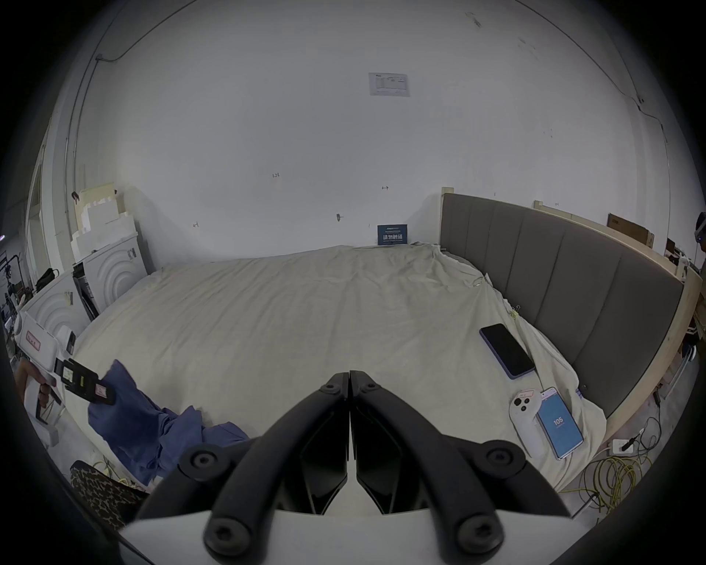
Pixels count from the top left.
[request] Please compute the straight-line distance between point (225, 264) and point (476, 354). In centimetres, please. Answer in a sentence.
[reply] I'd say 127.0 centimeters.
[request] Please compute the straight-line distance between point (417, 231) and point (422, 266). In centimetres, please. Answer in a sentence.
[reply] I'd say 45.7 centimeters.
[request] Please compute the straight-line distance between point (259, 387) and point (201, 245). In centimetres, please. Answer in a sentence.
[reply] I'd say 128.1 centimeters.
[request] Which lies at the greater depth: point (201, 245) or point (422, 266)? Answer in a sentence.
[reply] The farther one is point (201, 245).
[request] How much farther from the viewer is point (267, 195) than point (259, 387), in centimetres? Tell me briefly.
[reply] Approximately 70.6 centimeters.
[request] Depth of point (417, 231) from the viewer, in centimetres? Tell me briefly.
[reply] 118.9 centimeters.
